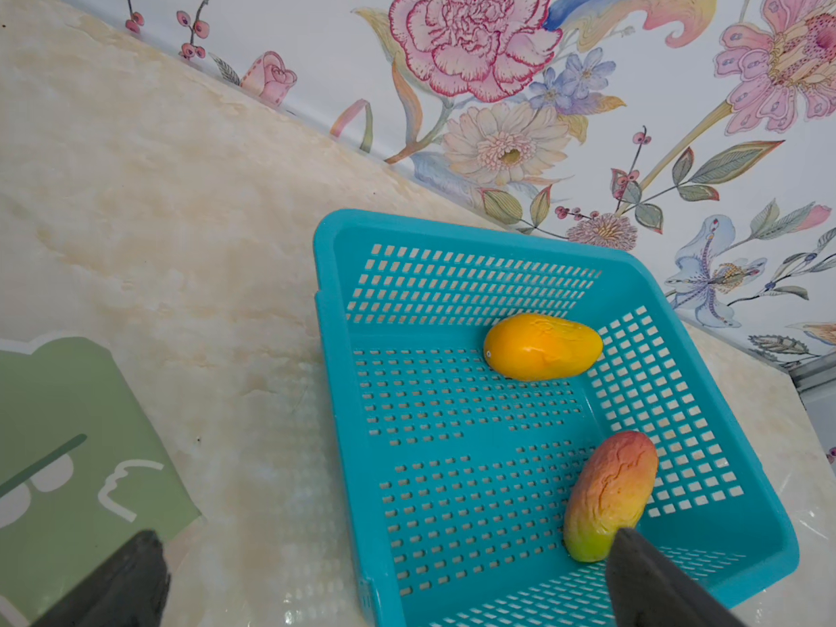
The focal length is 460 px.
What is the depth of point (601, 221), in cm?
58.1
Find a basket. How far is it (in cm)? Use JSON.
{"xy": [468, 447], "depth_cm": 36.9}
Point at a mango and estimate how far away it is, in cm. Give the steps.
Pixel: (617, 481)
Edges: (578, 560), (641, 433)
Size in pixels = √((641 - 578)² + (560 - 433)²) = 142 px
Actual size ≈ 11.5 cm
Depth = focal length × actual size / size in pixels = 460 × 11.5 / 142 = 37.3 cm
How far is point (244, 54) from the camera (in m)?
0.48
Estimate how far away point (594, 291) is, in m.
0.45
